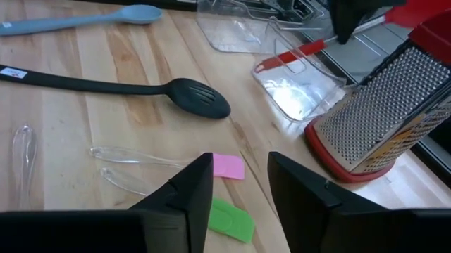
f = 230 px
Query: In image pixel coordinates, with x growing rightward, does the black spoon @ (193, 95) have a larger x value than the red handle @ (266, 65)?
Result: No
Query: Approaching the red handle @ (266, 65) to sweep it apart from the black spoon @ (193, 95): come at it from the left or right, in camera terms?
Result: Left
